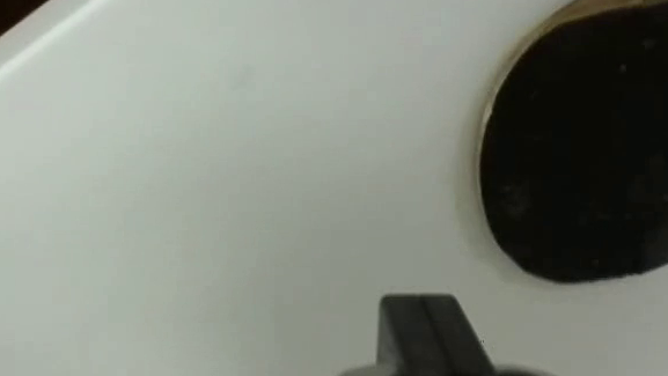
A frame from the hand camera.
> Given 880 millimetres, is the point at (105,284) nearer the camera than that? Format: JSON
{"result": true}
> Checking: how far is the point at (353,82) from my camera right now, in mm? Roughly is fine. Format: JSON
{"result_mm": 361}
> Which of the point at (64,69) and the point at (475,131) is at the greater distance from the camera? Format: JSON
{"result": "point at (475,131)"}
